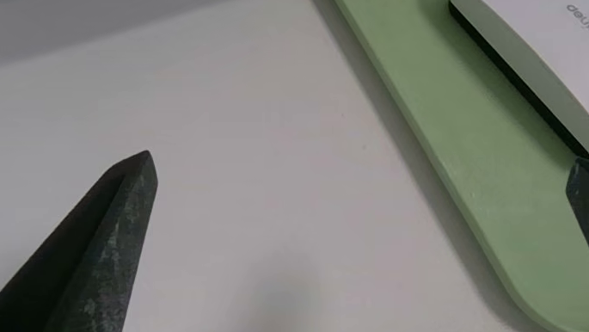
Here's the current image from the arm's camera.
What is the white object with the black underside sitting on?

A flat green board

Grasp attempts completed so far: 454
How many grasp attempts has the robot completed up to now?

454 grasp attempts

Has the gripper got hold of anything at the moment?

No, nothing is between its fingers.

which is deeper the spot at (576, 46) or the surface at (27, 279)

spot at (576, 46)

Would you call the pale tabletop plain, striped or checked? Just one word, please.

Plain

Give me the depth of the surface at (263, 17). (in inches) Number only.

11.4

